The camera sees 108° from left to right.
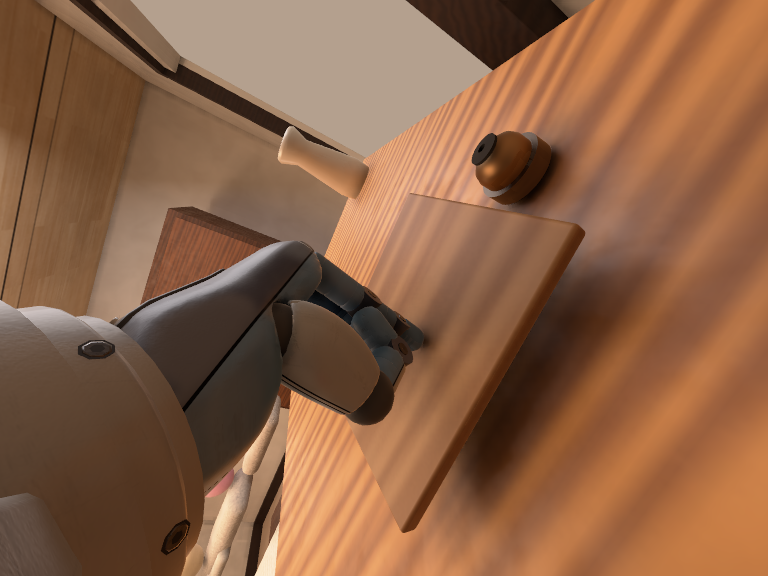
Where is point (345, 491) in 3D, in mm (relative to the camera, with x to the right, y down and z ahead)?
(-36, 193, 266)

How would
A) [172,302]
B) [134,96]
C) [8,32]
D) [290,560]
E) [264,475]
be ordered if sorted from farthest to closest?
[264,475], [134,96], [8,32], [290,560], [172,302]

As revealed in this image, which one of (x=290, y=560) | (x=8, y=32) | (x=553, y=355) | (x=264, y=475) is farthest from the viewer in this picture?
(x=264, y=475)

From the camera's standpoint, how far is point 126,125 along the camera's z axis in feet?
8.165

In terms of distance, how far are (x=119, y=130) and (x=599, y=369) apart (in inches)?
141.64

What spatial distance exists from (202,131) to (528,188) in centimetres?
346.6

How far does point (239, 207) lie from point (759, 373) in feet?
11.350

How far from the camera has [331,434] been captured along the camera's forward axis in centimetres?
35.0

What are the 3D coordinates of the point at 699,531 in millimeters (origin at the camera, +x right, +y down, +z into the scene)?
(86, 66, 77)

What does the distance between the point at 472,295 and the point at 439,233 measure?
1.87 inches

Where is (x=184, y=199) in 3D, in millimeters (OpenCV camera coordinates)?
(-2022, -897, 2849)

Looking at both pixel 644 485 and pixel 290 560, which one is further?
pixel 290 560

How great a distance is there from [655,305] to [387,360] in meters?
0.100

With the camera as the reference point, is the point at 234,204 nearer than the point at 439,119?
No

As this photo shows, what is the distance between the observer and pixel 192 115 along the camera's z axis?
2.667 metres

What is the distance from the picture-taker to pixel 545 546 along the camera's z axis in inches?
4.23

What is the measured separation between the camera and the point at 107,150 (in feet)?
7.811

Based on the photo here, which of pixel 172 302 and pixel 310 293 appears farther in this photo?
pixel 310 293

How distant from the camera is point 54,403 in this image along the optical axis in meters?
0.033

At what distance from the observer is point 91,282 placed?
2.825 meters

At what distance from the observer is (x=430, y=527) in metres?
0.160

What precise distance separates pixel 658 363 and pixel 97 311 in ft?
13.844

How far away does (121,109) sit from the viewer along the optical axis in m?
2.363
